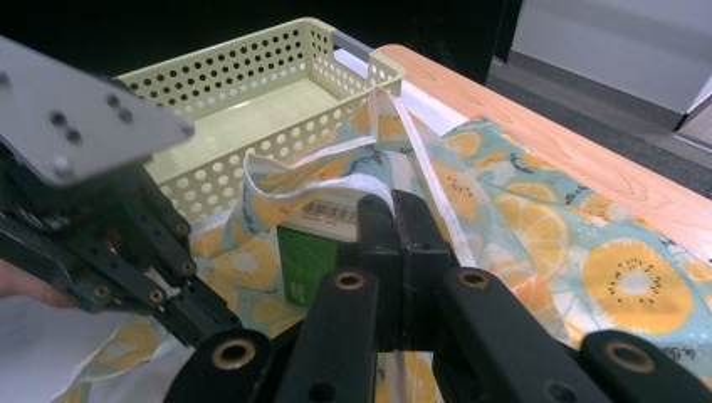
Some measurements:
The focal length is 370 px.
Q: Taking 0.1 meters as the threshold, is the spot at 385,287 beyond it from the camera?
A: no
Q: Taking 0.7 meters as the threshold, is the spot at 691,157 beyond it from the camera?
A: yes
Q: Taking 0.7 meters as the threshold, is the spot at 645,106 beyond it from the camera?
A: yes
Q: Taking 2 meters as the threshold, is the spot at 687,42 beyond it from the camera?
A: no
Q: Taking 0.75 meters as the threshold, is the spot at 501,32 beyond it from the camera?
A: yes
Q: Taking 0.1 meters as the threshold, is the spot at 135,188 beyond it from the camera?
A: yes
